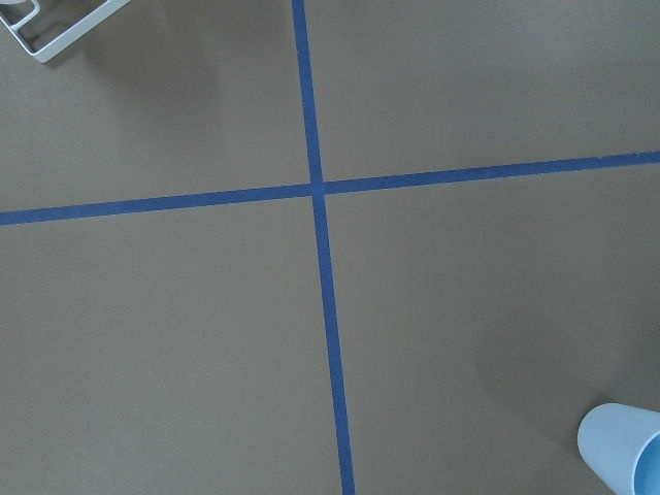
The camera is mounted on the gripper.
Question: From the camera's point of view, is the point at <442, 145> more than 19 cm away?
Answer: yep

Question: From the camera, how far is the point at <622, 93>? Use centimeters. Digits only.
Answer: 39.6

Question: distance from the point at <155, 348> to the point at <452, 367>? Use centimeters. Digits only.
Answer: 23.4

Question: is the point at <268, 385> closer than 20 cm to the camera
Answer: nope

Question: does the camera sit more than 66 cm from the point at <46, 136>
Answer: nope

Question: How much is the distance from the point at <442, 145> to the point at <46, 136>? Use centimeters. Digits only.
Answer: 31.2

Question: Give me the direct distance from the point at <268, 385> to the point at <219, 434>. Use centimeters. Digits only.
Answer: 5.4

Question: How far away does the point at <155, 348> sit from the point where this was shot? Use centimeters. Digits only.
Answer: 37.2

